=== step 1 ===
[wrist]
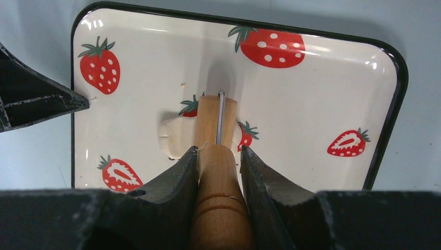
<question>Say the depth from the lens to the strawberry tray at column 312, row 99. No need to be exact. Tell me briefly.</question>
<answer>24 cm or so.</answer>
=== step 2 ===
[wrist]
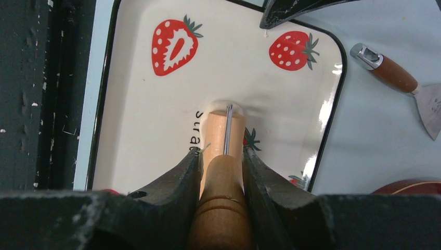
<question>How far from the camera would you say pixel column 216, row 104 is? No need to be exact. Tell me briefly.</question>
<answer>Maybe 26 cm.</answer>
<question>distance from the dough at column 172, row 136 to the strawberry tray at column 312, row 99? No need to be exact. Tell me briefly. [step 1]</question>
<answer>Around 16 cm.</answer>
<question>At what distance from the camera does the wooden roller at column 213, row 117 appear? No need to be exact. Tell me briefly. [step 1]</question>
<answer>It's 22 cm away.</answer>
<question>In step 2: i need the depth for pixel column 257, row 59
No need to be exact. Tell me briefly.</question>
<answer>26 cm or so.</answer>
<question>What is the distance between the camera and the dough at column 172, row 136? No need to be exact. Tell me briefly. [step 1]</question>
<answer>Maybe 26 cm.</answer>
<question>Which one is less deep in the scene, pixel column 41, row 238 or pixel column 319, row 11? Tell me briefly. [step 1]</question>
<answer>Pixel column 41, row 238 is nearer.</answer>
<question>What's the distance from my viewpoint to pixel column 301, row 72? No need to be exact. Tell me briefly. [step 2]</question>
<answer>It's roughly 27 cm from the lens.</answer>
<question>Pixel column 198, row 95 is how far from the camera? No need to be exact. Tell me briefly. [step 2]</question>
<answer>I'd say 25 cm.</answer>
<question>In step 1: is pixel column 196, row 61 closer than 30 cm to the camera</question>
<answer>yes</answer>
